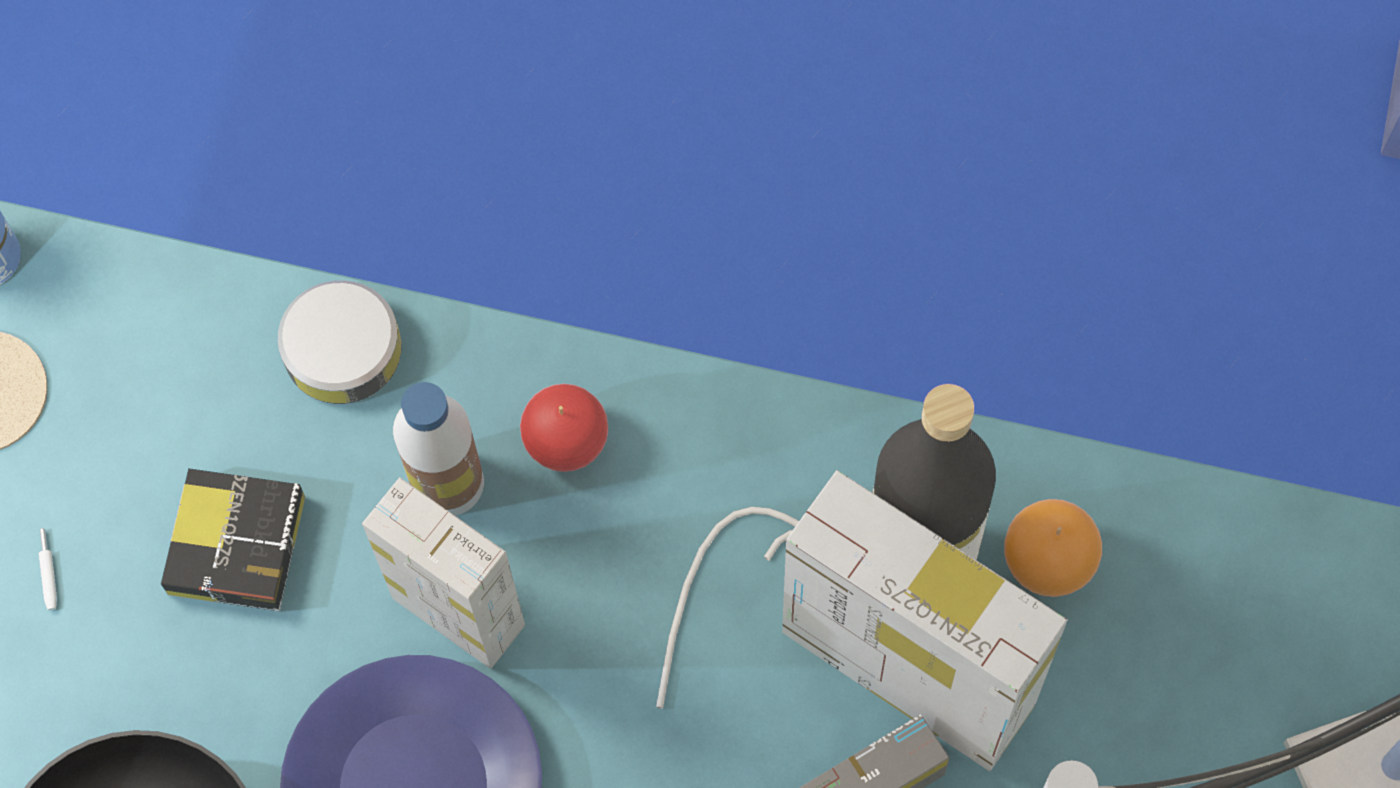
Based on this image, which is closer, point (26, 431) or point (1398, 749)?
point (1398, 749)

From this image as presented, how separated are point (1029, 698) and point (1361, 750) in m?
0.24

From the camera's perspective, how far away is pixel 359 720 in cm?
184.6

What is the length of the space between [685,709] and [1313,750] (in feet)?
1.45

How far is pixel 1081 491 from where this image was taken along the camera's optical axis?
190.7 centimetres

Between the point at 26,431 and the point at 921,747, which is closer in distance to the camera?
the point at 921,747

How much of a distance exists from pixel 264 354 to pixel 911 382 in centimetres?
98.7

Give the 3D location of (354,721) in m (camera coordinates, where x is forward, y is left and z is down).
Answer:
(1.845, 0.235, 0.223)

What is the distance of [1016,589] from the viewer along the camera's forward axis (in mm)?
1668

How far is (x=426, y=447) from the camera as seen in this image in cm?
179.5

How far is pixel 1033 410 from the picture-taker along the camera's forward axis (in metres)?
2.77

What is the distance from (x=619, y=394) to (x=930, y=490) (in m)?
0.34

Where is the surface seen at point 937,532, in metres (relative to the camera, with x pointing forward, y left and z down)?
(1.706, -0.150, 0.087)

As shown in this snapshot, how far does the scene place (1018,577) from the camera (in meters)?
1.85

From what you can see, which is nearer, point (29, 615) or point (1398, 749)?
point (1398, 749)

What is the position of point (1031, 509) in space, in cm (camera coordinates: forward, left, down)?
(184.9, -22.6, 7.9)

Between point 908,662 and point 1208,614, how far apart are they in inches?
10.07

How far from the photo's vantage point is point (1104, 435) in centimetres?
276.2

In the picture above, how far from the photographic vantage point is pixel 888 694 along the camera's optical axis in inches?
72.15

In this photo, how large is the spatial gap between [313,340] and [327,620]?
200 millimetres

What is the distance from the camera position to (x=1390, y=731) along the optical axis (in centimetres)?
182.5
